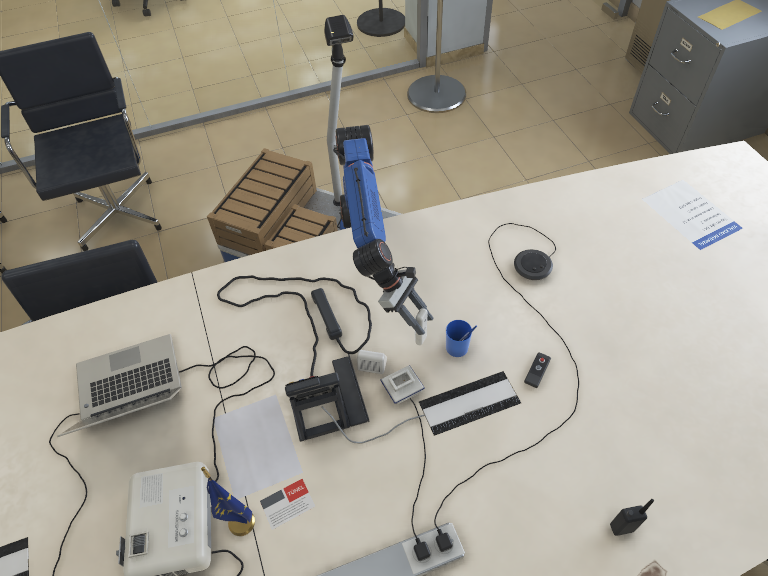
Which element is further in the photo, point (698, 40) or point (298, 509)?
point (698, 40)

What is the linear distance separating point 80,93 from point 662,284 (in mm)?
2811

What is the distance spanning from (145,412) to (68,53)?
1982 millimetres

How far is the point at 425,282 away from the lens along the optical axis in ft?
7.121

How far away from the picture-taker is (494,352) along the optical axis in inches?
78.41

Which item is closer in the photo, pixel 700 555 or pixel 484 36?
pixel 700 555

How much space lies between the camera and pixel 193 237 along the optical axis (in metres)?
3.340

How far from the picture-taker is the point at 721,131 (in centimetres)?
351.4

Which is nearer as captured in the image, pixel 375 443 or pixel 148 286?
pixel 375 443

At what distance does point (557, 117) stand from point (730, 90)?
0.941 m

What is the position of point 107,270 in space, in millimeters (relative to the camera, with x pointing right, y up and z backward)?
(-993, 63, -2238)

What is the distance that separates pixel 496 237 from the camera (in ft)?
7.494

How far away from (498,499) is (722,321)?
0.974m

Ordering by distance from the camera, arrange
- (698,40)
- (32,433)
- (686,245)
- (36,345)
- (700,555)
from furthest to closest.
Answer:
(698,40) > (686,245) > (36,345) > (32,433) > (700,555)

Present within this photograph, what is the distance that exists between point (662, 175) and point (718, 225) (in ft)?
0.986

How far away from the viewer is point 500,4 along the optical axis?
15.248 feet

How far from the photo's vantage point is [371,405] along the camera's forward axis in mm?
1895

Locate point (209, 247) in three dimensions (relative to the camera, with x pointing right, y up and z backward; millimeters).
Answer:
(-922, 214, -3292)

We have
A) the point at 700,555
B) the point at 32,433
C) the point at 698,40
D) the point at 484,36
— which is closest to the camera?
the point at 700,555

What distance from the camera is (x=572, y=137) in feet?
12.202

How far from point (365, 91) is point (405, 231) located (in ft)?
6.747

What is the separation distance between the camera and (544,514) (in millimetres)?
1682

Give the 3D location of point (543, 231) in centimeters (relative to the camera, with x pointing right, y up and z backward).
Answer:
(58.7, 20.8, -229.4)
